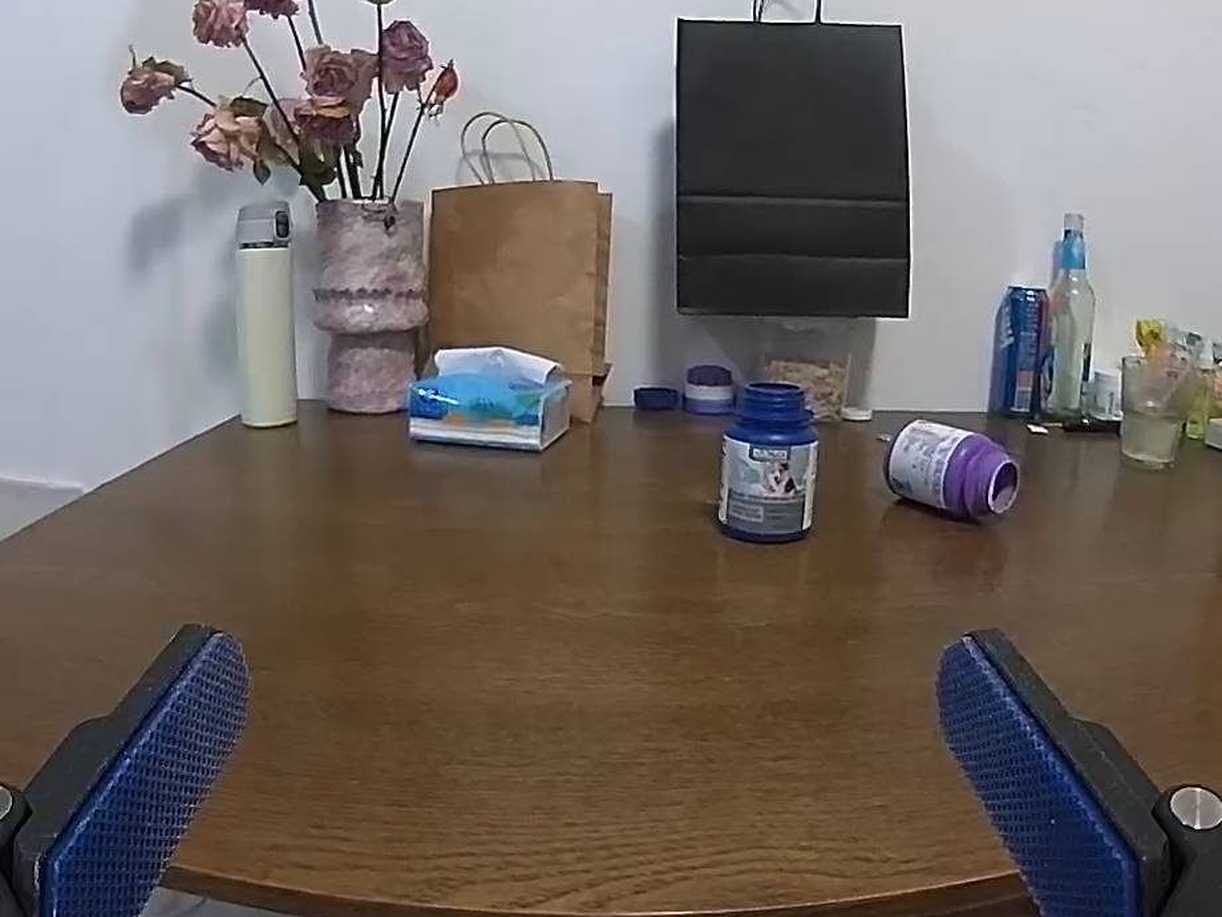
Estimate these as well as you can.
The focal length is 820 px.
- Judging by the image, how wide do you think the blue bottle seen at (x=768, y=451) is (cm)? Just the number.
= 6
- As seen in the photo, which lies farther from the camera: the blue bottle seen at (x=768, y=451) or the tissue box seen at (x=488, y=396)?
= tissue box
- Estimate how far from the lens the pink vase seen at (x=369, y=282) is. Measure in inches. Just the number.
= 34
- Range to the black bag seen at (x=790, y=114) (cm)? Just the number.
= 81
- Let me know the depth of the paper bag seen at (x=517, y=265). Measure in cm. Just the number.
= 90
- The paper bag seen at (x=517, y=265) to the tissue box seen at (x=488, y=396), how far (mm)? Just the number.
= 209
